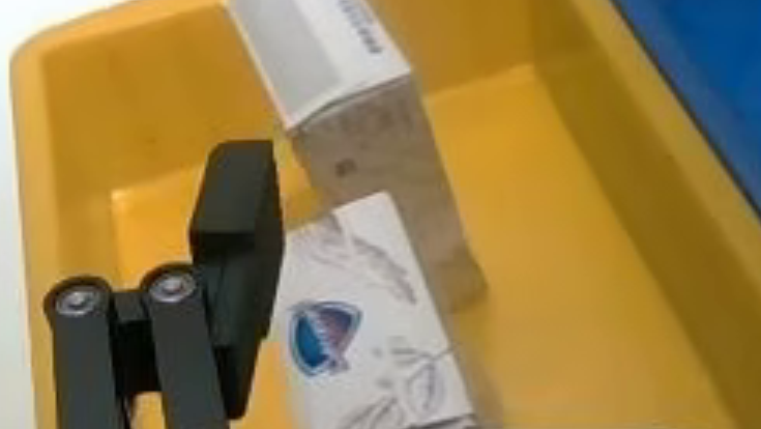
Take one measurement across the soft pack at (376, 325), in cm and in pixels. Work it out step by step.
Physical size: about 3.2 cm
Opposite edges: (283, 351), (433, 311)
Size in pixels = sqrt((433 - 283)^2 + (351 - 311)^2) = 155 px
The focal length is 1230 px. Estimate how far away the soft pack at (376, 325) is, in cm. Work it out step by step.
Depth = focal length * physical size / size in pixels = 1230 * 3.2 / 155 = 25.4 cm
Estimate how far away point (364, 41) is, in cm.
33.1
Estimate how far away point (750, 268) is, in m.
0.308
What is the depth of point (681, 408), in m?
0.356
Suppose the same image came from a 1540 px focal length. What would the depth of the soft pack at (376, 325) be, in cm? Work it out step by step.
Depth = focal length * physical size / size in pixels = 1540 * 3.2 / 155 = 31.8 cm
